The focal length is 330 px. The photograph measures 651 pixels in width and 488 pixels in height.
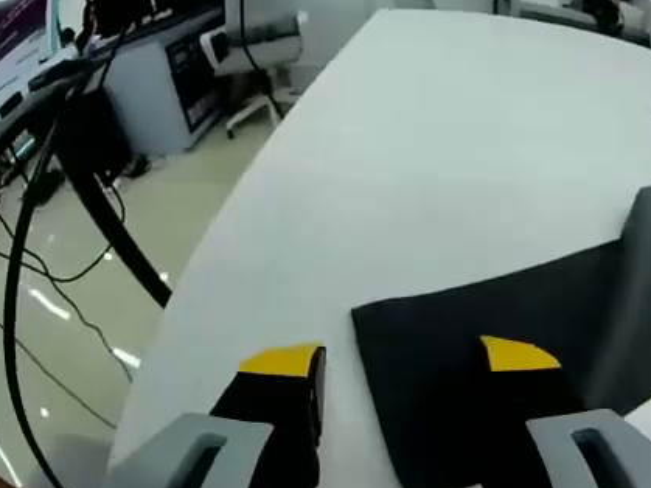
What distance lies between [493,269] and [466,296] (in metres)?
0.024

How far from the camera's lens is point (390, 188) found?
0.207 m

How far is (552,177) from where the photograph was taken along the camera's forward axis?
0.622ft

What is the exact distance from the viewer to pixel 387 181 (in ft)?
0.697

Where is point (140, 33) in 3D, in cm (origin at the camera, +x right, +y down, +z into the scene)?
(-121.9, -117.7, 148.0)

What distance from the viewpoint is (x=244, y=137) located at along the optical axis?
186.9 centimetres

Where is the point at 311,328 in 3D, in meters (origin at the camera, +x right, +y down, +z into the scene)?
(-0.007, 0.039, 0.151)

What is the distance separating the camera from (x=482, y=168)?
0.208 m

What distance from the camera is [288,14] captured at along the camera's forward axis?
156.7 cm

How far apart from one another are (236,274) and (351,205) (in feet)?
0.265

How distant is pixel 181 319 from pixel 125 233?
0.318 metres

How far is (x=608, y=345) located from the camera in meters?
0.102

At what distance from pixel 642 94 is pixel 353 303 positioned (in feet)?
1.692

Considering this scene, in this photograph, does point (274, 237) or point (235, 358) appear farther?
point (274, 237)

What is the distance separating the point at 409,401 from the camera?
11.7 centimetres

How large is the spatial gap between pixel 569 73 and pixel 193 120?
186.0 cm

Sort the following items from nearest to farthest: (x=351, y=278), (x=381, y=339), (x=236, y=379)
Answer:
(x=236, y=379) → (x=381, y=339) → (x=351, y=278)

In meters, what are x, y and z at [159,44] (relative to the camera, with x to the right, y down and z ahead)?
(-0.897, -0.925, 1.282)

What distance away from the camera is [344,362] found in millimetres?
137

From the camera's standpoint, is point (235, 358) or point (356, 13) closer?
point (235, 358)

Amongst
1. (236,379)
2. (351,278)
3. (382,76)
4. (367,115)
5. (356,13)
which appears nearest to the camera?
(236,379)

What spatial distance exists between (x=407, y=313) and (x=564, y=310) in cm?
7.5

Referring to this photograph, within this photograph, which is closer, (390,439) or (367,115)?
(390,439)
